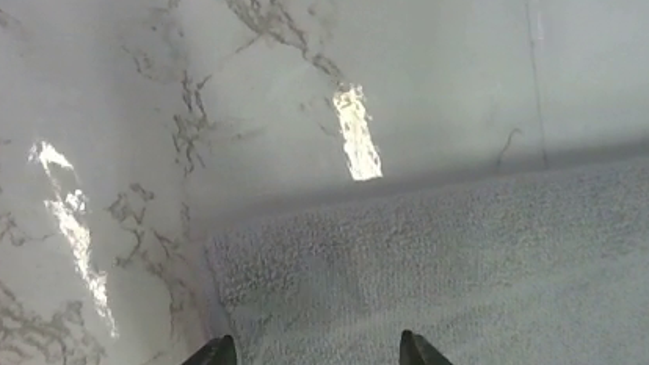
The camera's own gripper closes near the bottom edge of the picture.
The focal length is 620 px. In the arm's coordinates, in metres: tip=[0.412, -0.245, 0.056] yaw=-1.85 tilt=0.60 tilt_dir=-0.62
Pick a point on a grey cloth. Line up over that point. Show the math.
Grey cloth: at (627, 298)
Going straight down, the gripper lands at: (292, 306)
Error right in the image ≈ 0.109 m
Error up in the image ≈ -0.005 m
Image right, in the arm's axes = (cos(yaw), sin(yaw)) = (cos(-1.85), sin(-1.85)) = (-0.276, -0.961)
Image up, in the arm's axes = (-sin(yaw), cos(yaw)) = (0.961, -0.276)
Move = error right · image right + error up · image up = 0.109 · (-0.276, -0.961) + (-0.005) · (0.961, -0.276) = (-0.035, -0.103) m
Goal = tip + move = (0.412, -0.245) + (-0.035, -0.103) = (0.377, -0.348) m
Distance to move = √((-0.035)² + (-0.103)²) = 0.109 m
Lined up before moving (within 0.02 m)? 0.109 ≥ 0.02, so no
